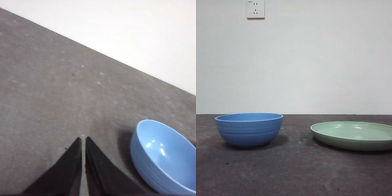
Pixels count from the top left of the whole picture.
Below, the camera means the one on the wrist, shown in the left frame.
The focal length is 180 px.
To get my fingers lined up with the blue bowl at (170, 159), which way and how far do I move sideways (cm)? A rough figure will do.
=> 15 centimetres to the right to line up with the blue bowl at (170, 159).
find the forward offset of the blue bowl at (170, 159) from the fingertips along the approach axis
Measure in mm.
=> Looks like 170 millimetres.
